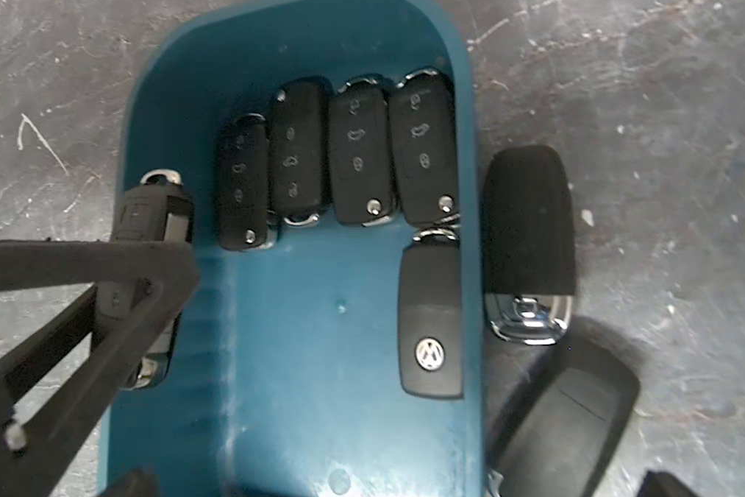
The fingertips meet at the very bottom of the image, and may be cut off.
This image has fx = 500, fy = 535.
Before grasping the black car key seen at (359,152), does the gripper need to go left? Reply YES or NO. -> YES
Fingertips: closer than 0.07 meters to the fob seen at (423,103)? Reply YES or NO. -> NO
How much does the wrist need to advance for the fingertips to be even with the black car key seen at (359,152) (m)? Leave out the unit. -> 0.160
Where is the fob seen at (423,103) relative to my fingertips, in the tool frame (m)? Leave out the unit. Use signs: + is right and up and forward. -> [+0.007, +0.027, +0.162]
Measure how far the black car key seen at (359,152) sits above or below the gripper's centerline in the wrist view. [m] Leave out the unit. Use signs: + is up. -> +0.006
